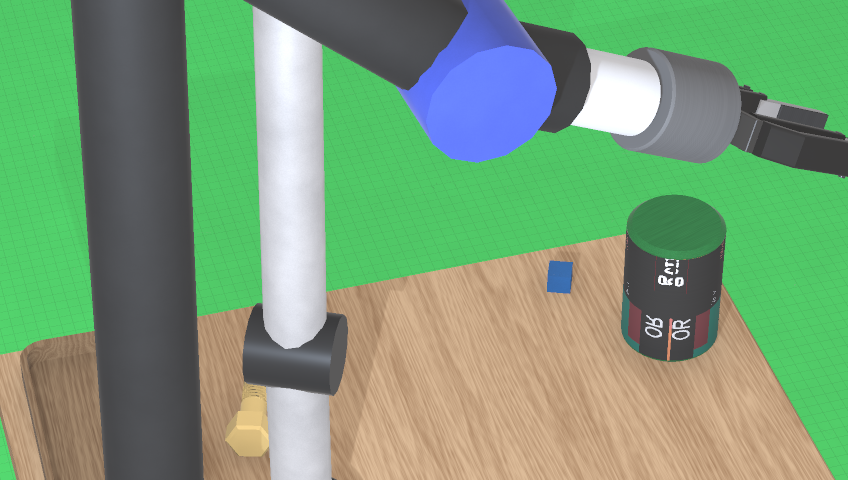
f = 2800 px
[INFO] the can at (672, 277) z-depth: 207 cm
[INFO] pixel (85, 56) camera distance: 150 cm
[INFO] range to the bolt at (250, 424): 203 cm
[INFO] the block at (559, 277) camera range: 218 cm
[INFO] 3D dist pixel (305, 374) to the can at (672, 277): 35 cm
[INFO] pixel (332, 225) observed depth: 341 cm
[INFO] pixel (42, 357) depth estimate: 212 cm
